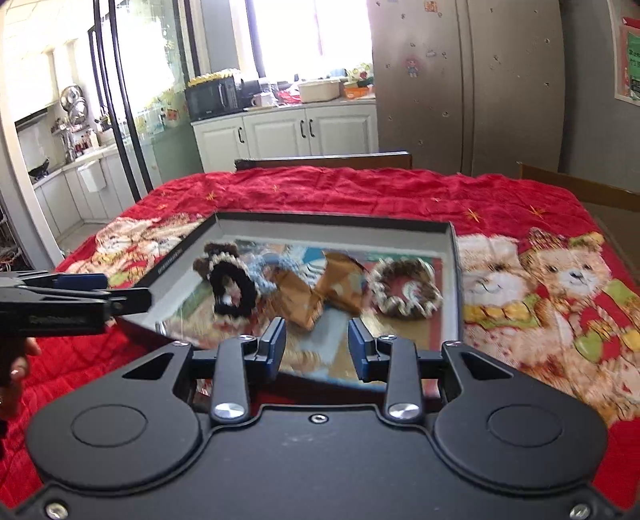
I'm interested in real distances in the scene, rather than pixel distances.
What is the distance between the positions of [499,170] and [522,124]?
0.830 ft

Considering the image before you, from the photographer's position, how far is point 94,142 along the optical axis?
8.817 feet

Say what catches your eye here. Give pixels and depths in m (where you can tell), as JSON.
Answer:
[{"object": "pale blue scrunchie", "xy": [276, 262]}, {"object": "brown-and-cream scrunchie", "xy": [406, 292]}, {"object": "shallow black box", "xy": [176, 256], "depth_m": 0.346}]

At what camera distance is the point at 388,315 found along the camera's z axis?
25.7cm

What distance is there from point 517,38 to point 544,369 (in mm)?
1353

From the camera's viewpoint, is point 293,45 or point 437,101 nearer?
point 437,101

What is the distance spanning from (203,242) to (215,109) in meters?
1.84

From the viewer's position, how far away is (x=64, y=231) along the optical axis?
262.8 centimetres

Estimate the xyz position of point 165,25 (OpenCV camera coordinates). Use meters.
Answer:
(-1.197, -1.768, 1.575)

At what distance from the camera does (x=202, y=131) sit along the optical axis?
194.4cm

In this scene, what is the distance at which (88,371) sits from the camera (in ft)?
0.76

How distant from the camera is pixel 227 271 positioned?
0.28 meters

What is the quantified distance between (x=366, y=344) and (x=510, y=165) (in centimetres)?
140.9

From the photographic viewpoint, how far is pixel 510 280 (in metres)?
0.27

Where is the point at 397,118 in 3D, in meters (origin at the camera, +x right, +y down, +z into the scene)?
(0.354, -0.602, 1.215)

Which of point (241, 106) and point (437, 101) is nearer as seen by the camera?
point (437, 101)

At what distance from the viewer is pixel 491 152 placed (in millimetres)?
1130

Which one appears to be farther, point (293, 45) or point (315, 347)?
point (293, 45)
